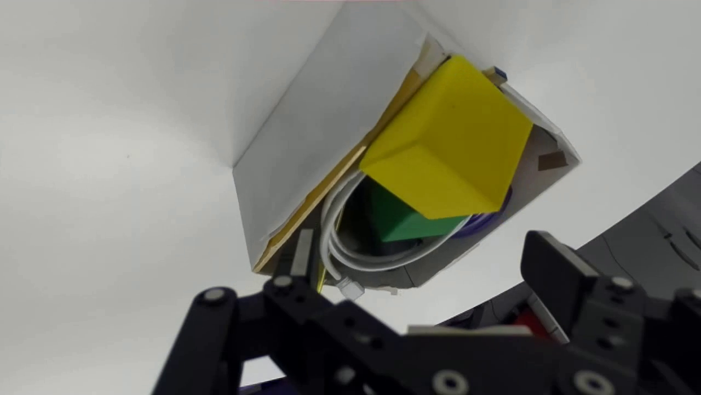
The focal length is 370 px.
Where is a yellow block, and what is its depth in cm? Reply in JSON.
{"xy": [441, 158], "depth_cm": 14.5}
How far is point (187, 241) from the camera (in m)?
0.349
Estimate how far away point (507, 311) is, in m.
3.351
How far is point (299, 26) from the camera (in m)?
0.235
